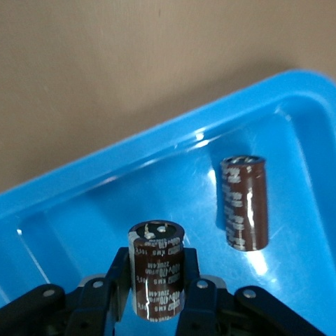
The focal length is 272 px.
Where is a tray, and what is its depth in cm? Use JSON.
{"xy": [87, 203], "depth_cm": 19.4}
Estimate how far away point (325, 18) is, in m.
0.182
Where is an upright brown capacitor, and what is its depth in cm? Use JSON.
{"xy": [157, 266], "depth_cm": 13.4}
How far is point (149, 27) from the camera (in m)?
0.176
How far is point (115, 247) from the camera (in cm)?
20.3
